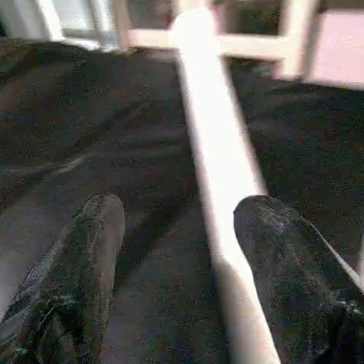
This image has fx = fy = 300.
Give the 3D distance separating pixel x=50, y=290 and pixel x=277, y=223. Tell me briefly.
Straight line: 0.061 m.
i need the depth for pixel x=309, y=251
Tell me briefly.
I'd estimate 0.076 m.
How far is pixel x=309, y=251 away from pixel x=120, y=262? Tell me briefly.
About 0.126 m apart.
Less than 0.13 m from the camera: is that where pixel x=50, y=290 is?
Yep.
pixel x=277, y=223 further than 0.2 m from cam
Nope.
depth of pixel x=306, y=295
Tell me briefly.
Roughly 0.070 m.
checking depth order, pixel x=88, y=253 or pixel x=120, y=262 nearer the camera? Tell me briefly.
Pixel x=88, y=253, it seems.
